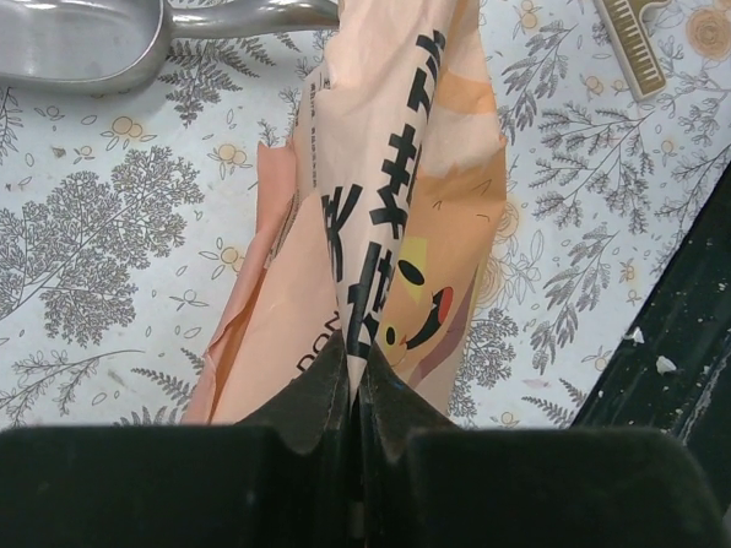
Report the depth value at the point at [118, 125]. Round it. 11 in
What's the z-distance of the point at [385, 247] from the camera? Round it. 5 in
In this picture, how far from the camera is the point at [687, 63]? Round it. 14 in
